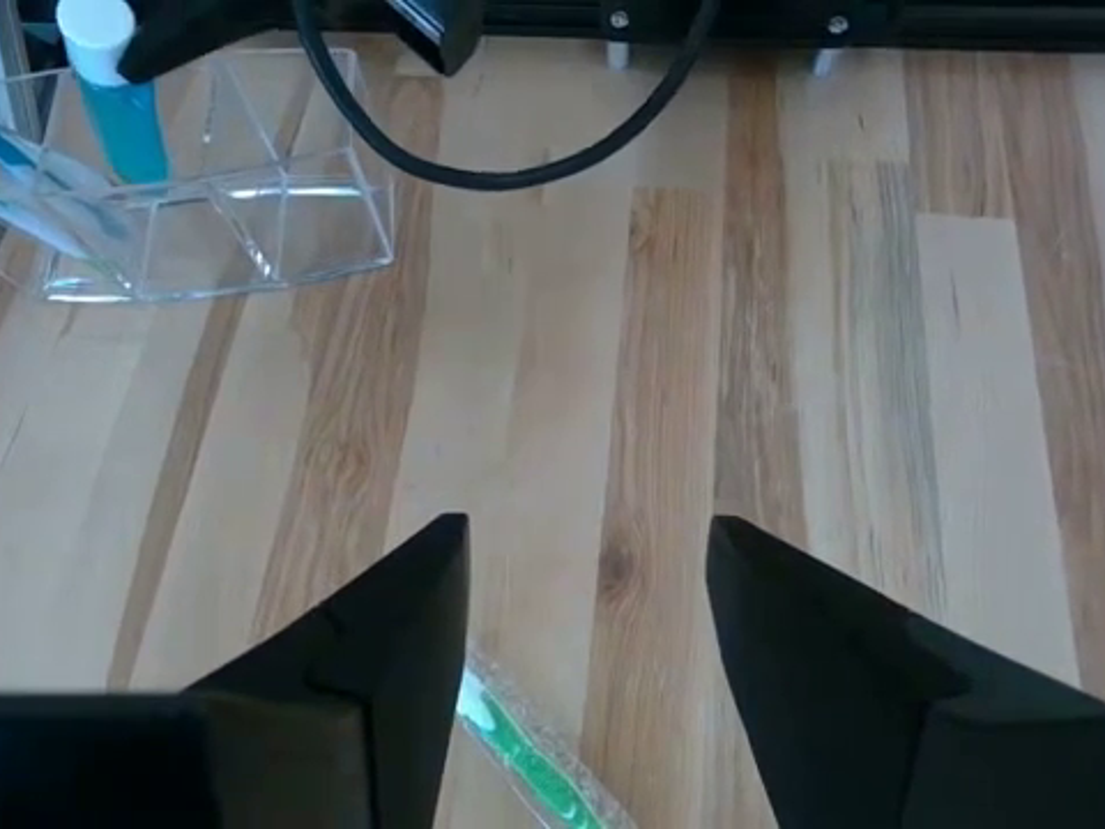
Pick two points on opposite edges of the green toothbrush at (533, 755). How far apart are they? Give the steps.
Real size ~ 2.2 cm
Endpoints: (512, 775), (557, 735)
Size in pixels = sqrt((557 - 512)**2 + (775 - 735)**2) = 60 px
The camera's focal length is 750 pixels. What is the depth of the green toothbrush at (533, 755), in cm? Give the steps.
Depth = focal length * real size / size in pixels = 750 * 2.2 / 60 = 27.5 cm
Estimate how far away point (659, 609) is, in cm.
28.6
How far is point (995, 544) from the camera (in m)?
0.28
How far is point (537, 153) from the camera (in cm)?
37.5
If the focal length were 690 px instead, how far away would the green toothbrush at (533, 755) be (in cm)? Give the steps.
Depth = focal length * real size / size in pixels = 690 * 2.2 / 60 = 25.3 cm
